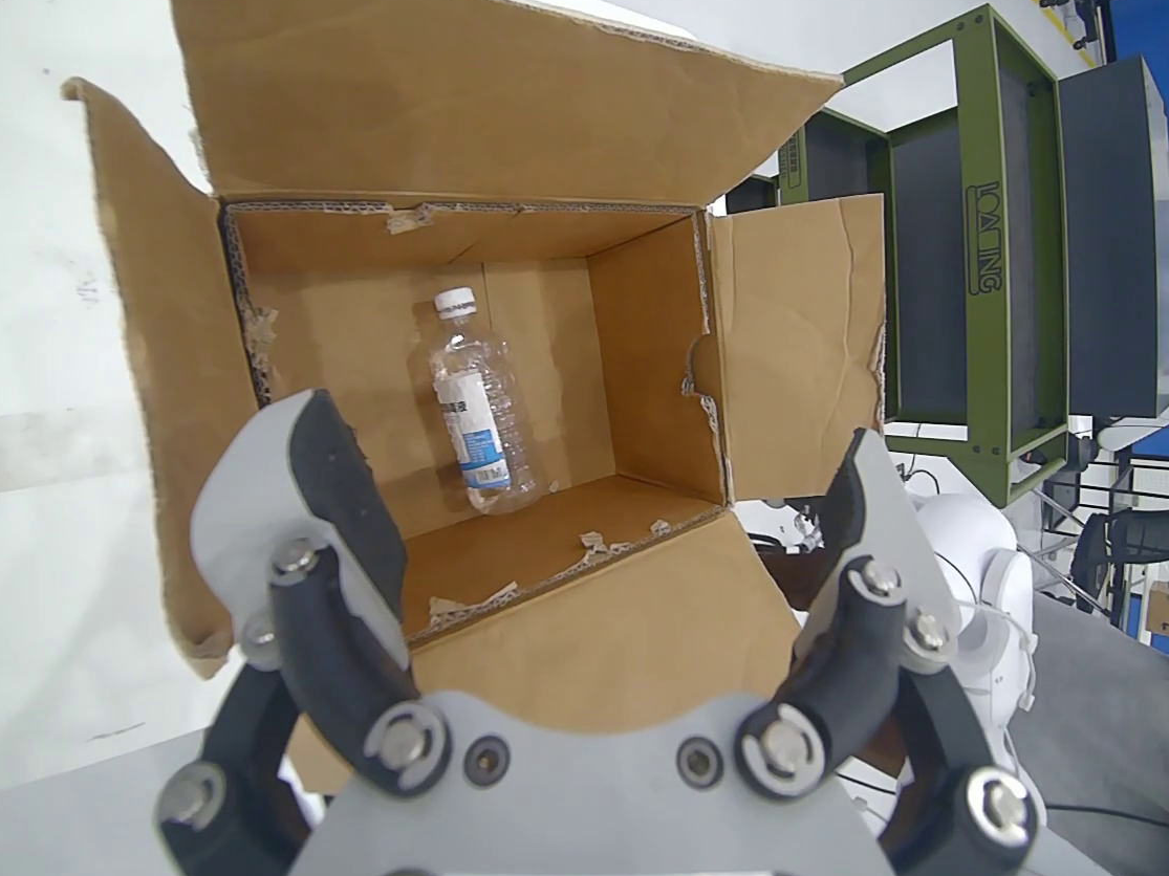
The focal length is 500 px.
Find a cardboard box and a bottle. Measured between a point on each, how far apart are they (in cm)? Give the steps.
Cardboard box: at (403, 136), depth ≈ 21.2 cm
Bottle: at (473, 370), depth ≈ 37.8 cm
Gap across the image ≈ 8.9 cm
Depth gap = 37.8 − 21.2 = 16.6 cm
Distance = √(gap across the image² + depth gap²) = √(8.9² + 16.6²) = 18.8 cm
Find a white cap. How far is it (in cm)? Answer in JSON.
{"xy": [459, 301], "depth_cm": 38.6}
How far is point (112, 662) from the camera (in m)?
0.315
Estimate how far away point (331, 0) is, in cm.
14.3
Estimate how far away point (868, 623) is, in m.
0.074
